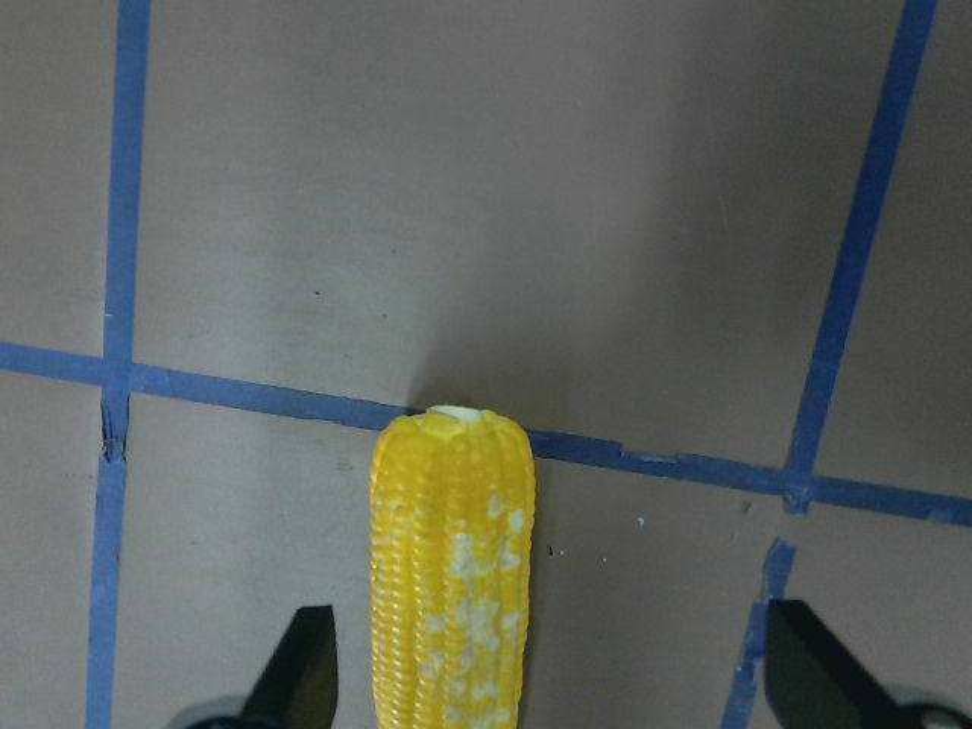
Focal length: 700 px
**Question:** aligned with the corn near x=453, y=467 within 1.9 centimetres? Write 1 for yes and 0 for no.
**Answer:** 0

